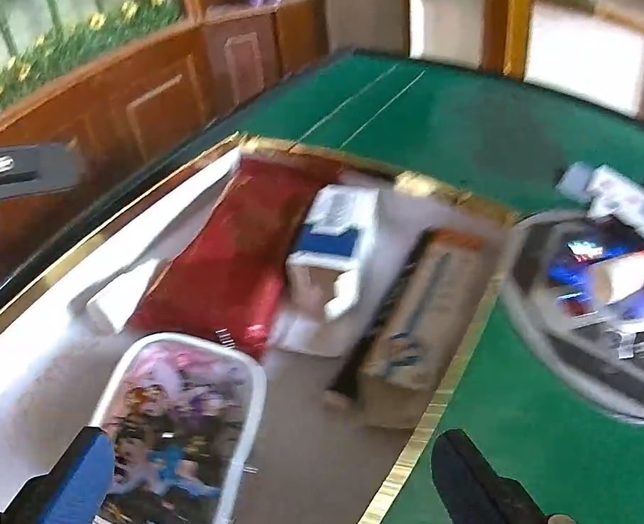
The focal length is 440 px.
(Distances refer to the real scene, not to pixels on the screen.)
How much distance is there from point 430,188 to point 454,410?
0.483ft

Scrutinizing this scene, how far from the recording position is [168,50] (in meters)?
1.111

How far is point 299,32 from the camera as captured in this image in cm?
145.5

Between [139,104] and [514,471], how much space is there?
1.218 meters

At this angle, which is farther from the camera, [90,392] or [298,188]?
[298,188]

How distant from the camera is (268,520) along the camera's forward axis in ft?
0.521

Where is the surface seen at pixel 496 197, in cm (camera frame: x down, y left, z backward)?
(-5.5, -14.5, -33.9)

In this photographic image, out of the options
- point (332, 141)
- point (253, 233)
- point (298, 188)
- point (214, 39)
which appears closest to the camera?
point (253, 233)

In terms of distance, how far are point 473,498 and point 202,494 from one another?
11.0 cm

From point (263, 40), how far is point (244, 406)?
4.666 feet

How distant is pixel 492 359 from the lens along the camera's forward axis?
0.732ft

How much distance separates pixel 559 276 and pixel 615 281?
0.143 ft

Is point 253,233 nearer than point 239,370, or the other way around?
point 239,370

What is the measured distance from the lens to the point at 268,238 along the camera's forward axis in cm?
26.3

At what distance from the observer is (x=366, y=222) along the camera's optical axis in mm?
253

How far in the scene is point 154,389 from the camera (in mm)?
177

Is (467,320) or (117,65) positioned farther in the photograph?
(117,65)

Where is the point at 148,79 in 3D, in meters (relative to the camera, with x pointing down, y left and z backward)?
(-0.528, 0.469, -1.086)

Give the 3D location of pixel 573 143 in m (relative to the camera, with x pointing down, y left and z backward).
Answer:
(-0.140, -0.286, -0.422)

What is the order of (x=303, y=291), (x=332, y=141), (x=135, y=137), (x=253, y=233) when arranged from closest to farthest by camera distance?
(x=303, y=291)
(x=253, y=233)
(x=332, y=141)
(x=135, y=137)

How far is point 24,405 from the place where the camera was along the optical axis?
200 mm

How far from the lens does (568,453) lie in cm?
17.7

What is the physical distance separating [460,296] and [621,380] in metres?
0.115
